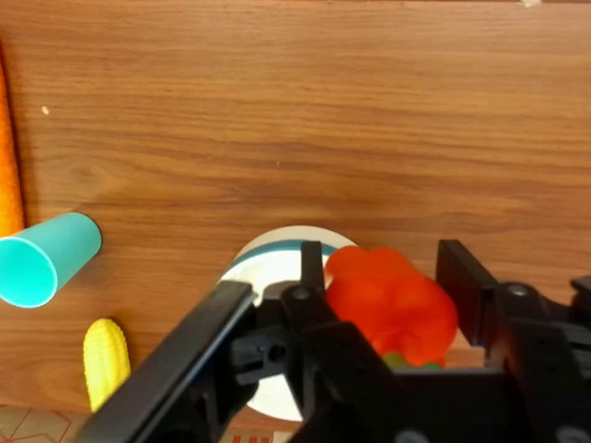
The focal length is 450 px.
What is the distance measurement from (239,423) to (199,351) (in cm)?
33.0

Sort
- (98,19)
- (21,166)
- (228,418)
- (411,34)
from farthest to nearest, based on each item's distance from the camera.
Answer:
1. (21,166)
2. (98,19)
3. (411,34)
4. (228,418)

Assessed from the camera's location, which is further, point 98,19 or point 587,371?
point 98,19

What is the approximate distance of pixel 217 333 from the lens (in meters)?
0.107

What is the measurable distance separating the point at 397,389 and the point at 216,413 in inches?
1.80

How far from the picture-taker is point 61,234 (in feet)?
1.009

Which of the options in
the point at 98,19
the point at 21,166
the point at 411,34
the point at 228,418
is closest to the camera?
the point at 228,418

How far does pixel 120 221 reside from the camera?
341 mm

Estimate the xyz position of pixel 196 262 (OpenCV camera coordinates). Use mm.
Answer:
(-75, 31, 344)

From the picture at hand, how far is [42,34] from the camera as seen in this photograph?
306 millimetres

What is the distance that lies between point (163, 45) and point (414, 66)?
0.532 ft

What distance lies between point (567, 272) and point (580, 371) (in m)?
0.263

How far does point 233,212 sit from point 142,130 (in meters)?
0.084

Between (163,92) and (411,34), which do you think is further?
(163,92)

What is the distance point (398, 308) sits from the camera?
0.461ft

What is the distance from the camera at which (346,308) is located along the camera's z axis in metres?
0.140

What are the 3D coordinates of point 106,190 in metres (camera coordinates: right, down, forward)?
(-0.138, -0.023, 0.334)

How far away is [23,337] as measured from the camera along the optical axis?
388 mm

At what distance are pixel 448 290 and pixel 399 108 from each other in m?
0.165

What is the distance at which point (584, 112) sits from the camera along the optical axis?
0.913 ft

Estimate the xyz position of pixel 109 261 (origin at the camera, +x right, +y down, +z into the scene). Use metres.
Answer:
(-0.143, 0.031, 0.353)

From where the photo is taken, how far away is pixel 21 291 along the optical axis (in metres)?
0.305
